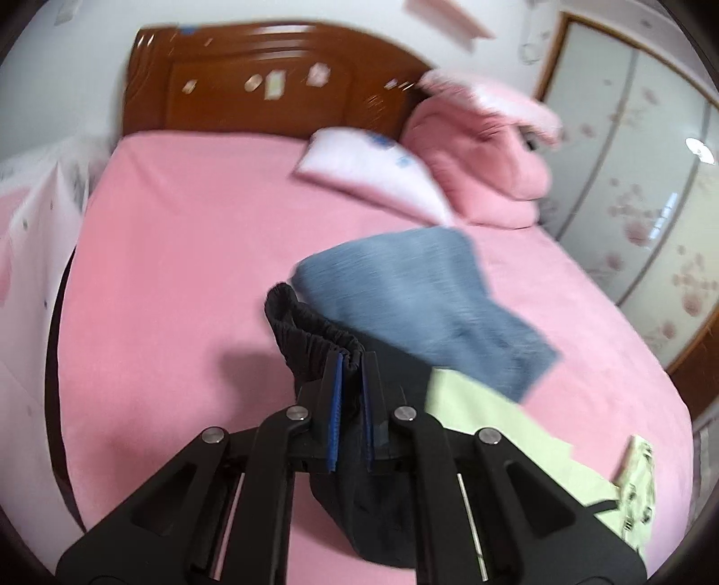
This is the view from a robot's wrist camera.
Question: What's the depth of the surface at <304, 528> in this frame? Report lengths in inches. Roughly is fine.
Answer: Somewhere near 5 inches.

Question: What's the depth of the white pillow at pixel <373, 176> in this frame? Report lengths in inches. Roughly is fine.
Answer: Somewhere near 17 inches.

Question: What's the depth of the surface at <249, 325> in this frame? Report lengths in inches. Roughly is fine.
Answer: Somewhere near 9 inches.

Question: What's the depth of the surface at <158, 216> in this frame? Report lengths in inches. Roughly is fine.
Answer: Somewhere near 11 inches.

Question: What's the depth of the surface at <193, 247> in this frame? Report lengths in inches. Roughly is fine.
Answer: Somewhere near 11 inches.

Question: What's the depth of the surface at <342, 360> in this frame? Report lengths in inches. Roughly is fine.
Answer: Somewhere near 4 inches.

